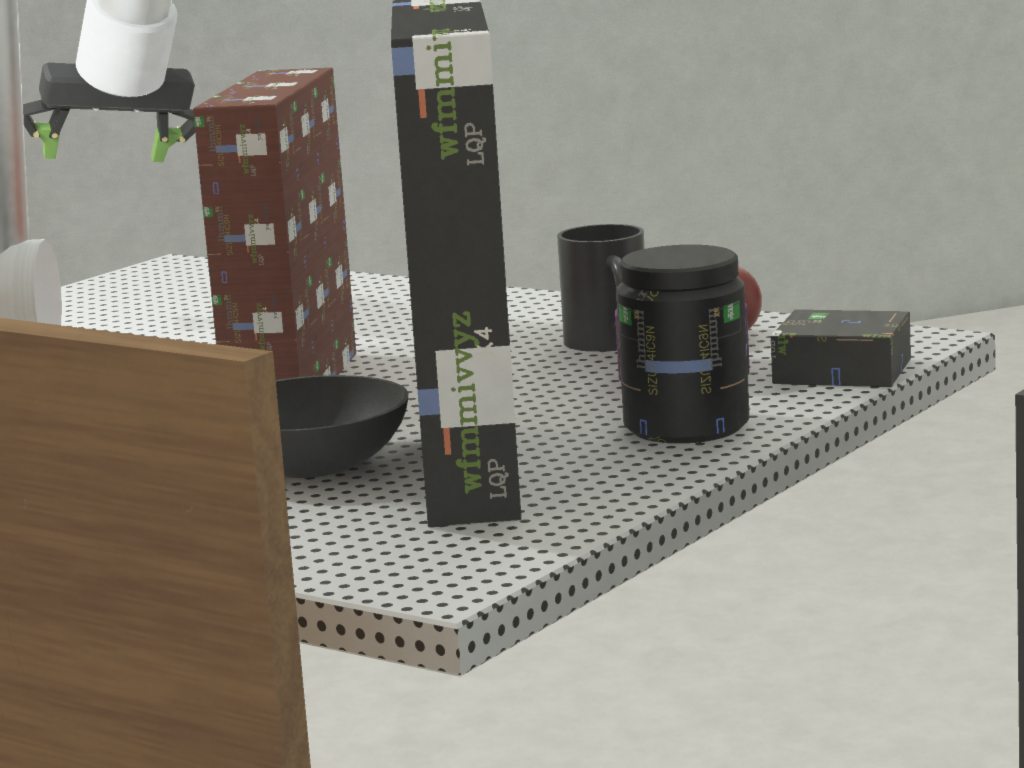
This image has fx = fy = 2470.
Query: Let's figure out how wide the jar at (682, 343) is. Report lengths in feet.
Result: 0.3 feet.
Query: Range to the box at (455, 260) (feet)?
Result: 4.7 feet.
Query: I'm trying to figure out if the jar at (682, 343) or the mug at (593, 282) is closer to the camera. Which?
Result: The jar.
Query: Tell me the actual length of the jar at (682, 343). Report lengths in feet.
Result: 0.4 feet.
